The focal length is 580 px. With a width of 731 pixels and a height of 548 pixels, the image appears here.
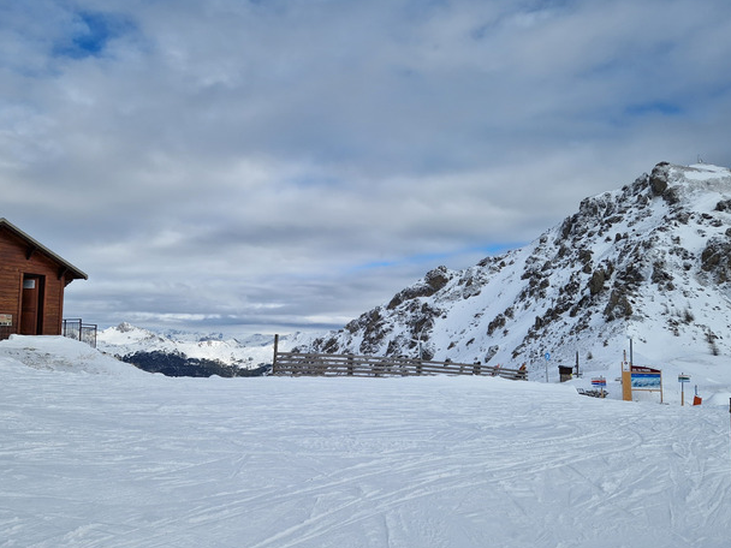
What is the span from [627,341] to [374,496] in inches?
2088

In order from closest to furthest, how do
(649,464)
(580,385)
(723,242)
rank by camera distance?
(649,464), (580,385), (723,242)

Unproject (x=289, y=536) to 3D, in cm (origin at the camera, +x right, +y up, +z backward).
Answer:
(-79, -272, -595)

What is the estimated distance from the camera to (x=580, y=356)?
57.2m

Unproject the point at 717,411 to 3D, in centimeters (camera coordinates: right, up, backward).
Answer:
(1132, -445, -1896)

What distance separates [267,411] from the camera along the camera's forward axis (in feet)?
45.8

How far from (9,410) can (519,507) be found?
10050 mm

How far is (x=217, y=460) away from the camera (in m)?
8.83

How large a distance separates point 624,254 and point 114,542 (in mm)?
79119

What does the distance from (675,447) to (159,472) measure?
9.68 metres

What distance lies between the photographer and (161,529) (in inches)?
233

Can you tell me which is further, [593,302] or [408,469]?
[593,302]

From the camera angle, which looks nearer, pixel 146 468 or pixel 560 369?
pixel 146 468

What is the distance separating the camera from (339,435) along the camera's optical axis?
11.3m

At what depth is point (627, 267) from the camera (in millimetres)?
71471

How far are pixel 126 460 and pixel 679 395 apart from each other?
34755 millimetres

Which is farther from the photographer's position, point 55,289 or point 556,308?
point 556,308

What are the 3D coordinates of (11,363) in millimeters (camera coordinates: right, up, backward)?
(-11442, -2899, -18511)

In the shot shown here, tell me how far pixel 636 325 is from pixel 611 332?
2.42 meters

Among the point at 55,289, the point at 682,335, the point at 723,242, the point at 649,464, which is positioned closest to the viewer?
the point at 649,464

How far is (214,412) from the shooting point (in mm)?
13304

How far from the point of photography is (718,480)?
30.2 feet

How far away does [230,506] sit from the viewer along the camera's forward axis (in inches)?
264
